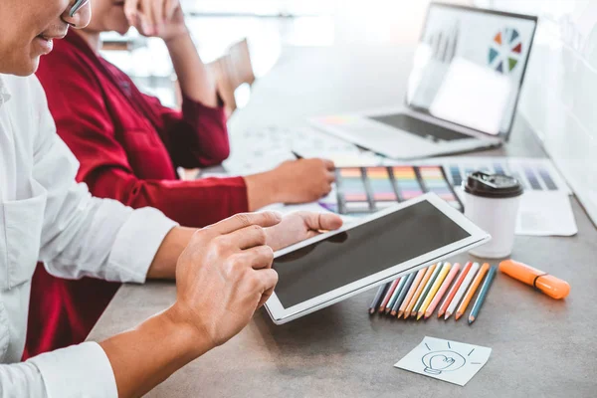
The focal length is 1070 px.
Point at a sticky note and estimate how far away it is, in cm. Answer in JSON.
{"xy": [446, 360], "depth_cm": 108.6}
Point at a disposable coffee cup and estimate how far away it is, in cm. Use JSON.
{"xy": [494, 211], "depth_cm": 127.1}
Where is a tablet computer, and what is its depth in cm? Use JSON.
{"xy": [367, 255], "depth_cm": 118.2}
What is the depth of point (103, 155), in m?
1.422
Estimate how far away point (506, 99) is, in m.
1.744
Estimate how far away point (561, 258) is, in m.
1.296
